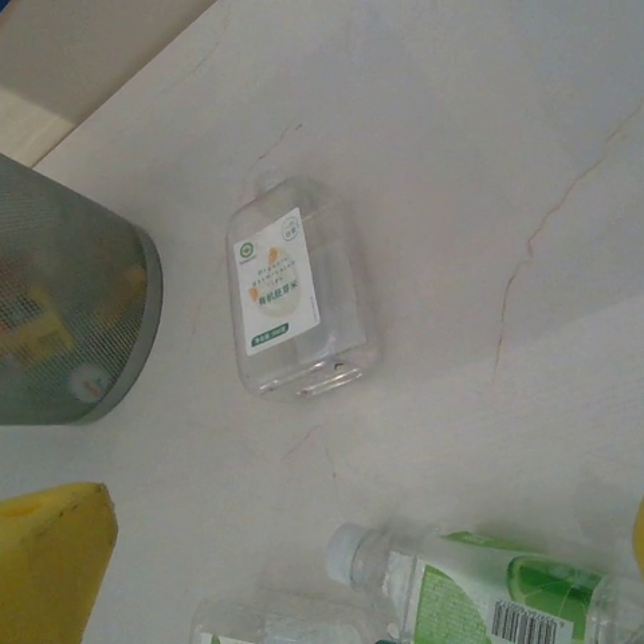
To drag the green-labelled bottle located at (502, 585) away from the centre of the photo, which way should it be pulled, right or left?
Right.
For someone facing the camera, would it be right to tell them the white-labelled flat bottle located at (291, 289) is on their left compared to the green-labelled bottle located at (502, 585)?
No.
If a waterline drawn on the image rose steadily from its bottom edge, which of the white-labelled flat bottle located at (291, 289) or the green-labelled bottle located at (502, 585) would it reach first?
The green-labelled bottle.
